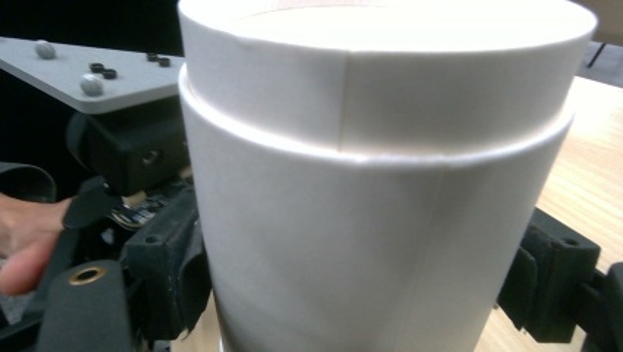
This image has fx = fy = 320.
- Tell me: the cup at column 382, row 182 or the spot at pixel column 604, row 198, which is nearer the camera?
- Pretty sure it's the cup at column 382, row 182.
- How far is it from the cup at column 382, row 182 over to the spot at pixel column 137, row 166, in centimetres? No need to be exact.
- Roughly 10 centimetres.
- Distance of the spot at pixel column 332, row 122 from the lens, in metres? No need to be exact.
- It's about 0.04 metres away.
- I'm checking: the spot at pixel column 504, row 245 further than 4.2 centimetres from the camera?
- yes
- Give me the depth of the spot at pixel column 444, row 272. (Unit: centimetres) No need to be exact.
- Maybe 5 centimetres.
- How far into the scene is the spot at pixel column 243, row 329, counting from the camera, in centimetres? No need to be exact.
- Its depth is about 7 centimetres.
